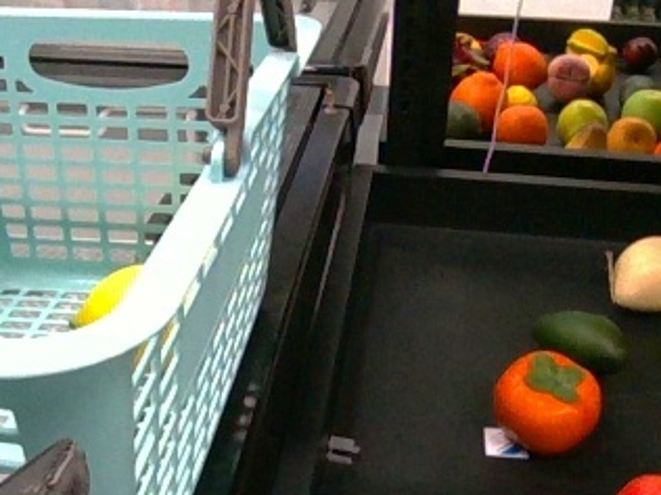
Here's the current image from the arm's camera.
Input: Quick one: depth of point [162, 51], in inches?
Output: 21.8
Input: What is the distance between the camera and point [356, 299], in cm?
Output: 85.5
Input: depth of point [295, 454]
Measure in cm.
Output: 56.8
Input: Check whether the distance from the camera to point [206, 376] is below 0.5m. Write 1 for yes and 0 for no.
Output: 1
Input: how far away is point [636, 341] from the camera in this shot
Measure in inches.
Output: 32.7
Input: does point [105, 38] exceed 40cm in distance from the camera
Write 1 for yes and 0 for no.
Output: 1
